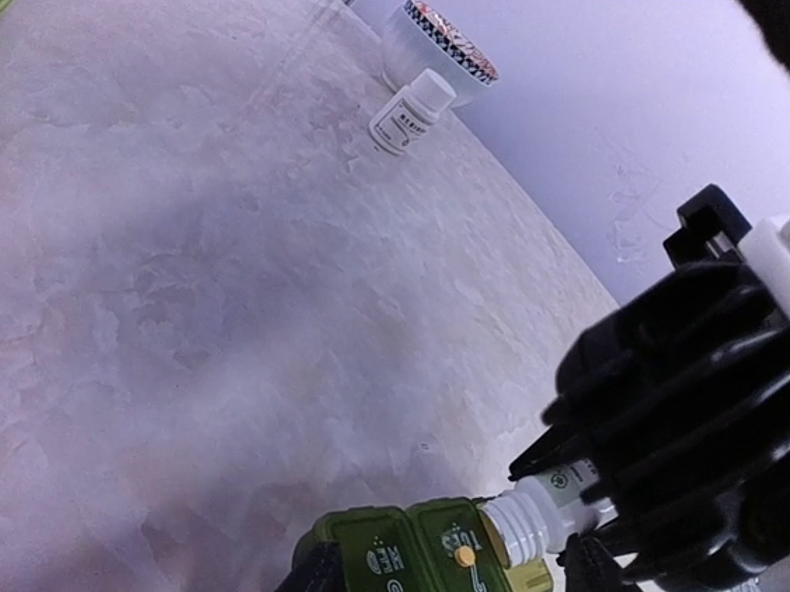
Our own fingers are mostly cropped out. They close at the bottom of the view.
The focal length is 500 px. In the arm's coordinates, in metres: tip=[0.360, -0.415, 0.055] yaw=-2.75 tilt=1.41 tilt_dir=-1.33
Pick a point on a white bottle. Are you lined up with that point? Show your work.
White bottle: at (411, 112)
Spot straight below the gripper: (392, 588)
Offset right in the image ≈ -0.023 m (measured parallel to the ground, though from here the point appears right of the landing spot)
Offset up in the image ≈ 0.287 m
Image right, in the arm's axes = (cos(yaw), sin(yaw)) = (cos(-2.75), sin(-2.75)) = (-0.924, -0.382)
Image up, in the arm's axes = (-sin(yaw), cos(yaw)) = (0.382, -0.924)
Move = offset right · image right + offset up · image up = -0.023 · (-0.924, -0.382) + 0.287 · (0.382, -0.924) = (0.131, -0.256) m
New position = tip + move = (0.360, -0.415) + (0.131, -0.256) = (0.491, -0.671) m
Length of the move = √(0.131² + (-0.256)²) = 0.288 m
Lined up (within 0.02 m)? 0.288 ≥ 0.02, so no
